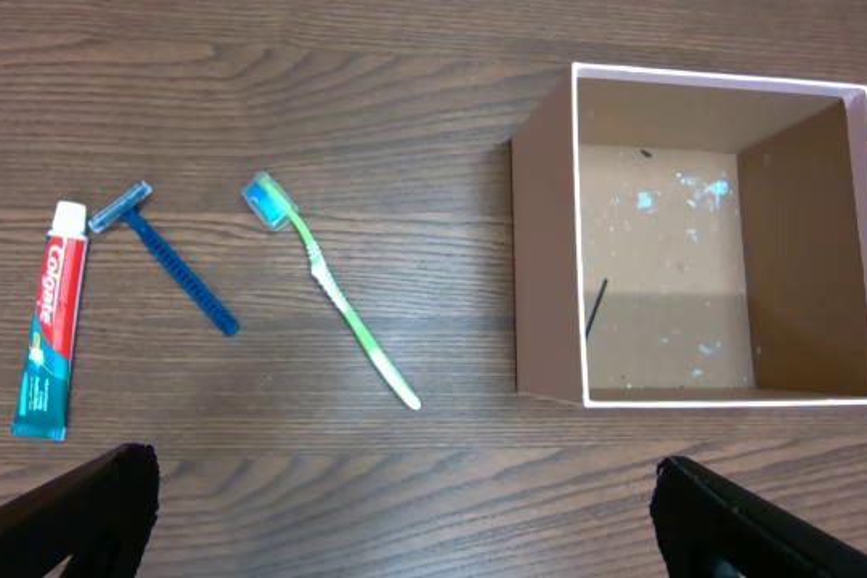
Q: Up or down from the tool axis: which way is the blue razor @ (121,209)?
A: Down.
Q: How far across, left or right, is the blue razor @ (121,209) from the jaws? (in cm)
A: Left by 17.8cm.
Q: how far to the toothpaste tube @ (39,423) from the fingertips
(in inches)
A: 12.2in.
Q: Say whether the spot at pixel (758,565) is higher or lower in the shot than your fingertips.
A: Lower.
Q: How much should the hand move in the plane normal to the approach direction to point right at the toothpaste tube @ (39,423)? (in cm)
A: Left by 21.9cm, down by 13.7cm.
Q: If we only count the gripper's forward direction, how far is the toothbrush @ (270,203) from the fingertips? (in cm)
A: 26.4cm.
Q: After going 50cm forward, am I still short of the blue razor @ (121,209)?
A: No.
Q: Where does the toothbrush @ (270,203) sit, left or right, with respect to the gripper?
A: Left.
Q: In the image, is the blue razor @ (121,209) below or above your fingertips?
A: Above.
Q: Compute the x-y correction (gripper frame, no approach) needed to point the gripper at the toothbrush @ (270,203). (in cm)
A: Left by 8.7cm, down by 2.8cm.
